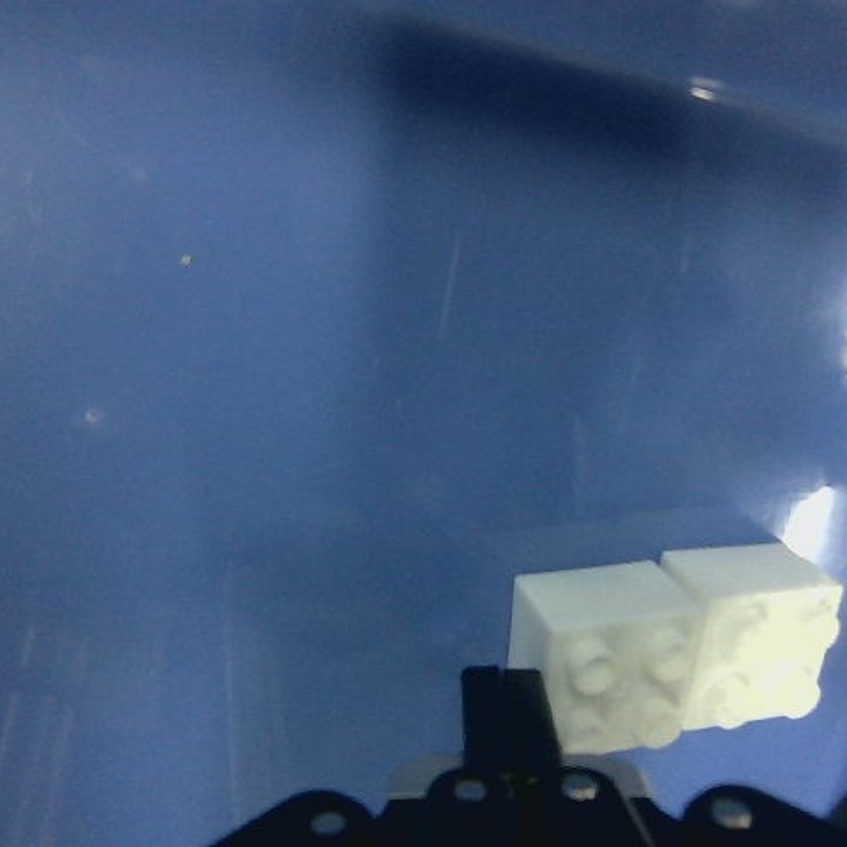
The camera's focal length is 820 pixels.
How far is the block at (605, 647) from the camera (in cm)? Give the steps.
Physical size ≈ 3.5 cm
Edge pixels: (596, 568), (617, 749)
Size in the image = √((617 − 596)² + (749 − 568)²) = 182 px
Depth = focal length × physical size ÷ size in the image = 820 × 3.5 ÷ 182 = 15.8 cm
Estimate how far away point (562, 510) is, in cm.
16.8
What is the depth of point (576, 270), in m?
0.150
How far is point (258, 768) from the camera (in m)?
0.169
